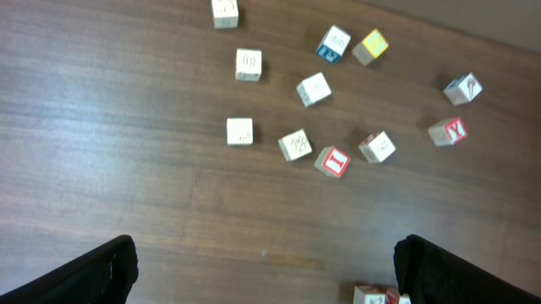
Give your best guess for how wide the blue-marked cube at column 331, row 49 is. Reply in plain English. Somewhere near 0.033 m.
